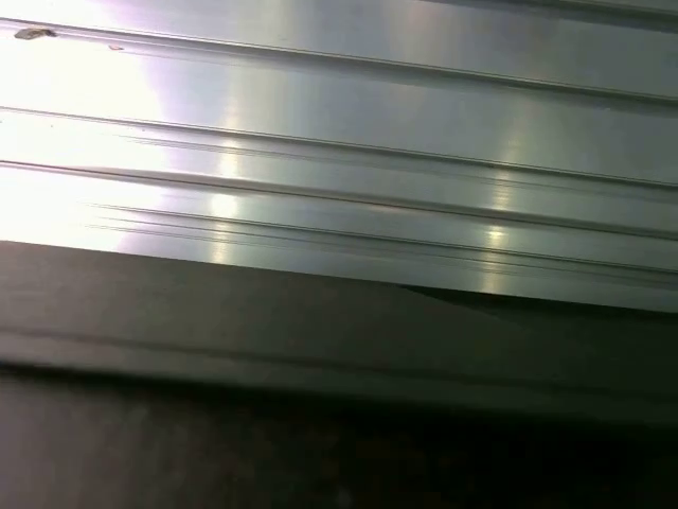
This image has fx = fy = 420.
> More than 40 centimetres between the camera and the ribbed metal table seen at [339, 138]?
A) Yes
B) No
B)
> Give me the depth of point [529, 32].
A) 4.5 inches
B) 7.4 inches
B)
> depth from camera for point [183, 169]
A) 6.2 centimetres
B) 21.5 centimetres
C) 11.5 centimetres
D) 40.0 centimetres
B)
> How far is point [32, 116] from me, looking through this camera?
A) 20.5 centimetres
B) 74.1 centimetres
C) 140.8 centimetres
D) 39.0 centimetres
A)
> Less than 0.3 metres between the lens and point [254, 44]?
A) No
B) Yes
B)
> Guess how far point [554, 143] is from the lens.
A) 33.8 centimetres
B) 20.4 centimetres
B)
